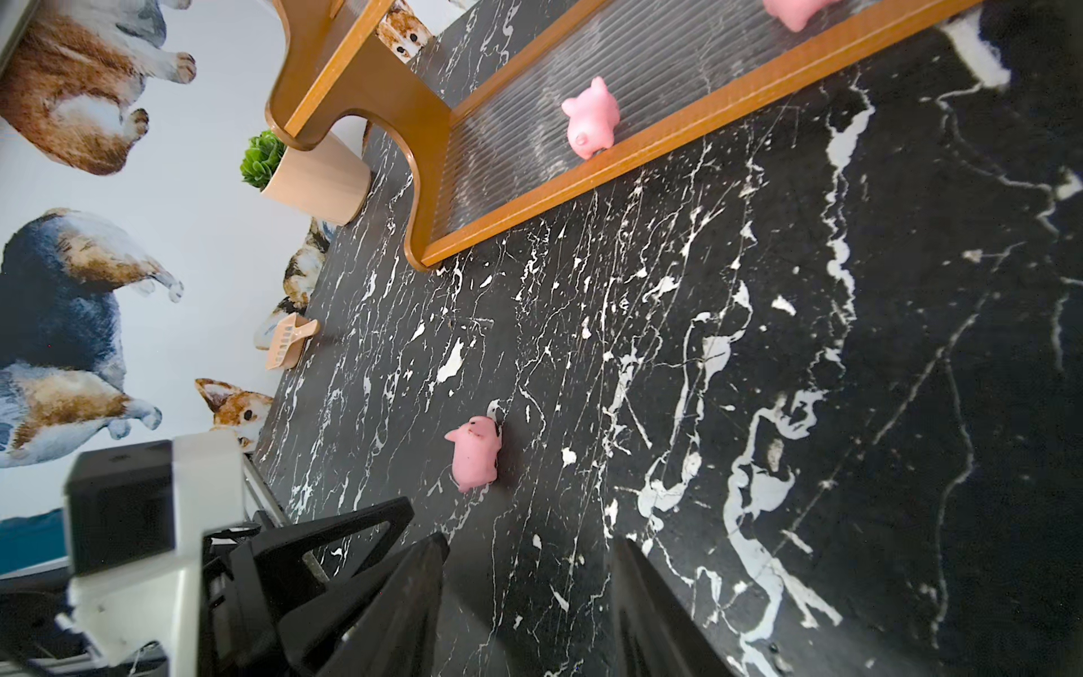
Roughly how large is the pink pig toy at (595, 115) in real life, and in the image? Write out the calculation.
Real span ≈ 3.5 cm
Edges: (567, 130), (617, 104)
Apparent span = √((617 - 567)² + (130 - 104)²) = 56 px
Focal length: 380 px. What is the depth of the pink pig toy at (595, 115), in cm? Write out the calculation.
Distance from the camera = focal length × real span / apparent span = 380 × 3.5 / 56 = 23.8 cm
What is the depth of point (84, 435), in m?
0.543
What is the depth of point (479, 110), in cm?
41.0
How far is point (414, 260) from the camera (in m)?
0.373
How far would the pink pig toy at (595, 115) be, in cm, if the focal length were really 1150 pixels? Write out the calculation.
Distance from the camera = focal length × real span / apparent span = 1150 × 3.5 / 56 = 71.9 cm
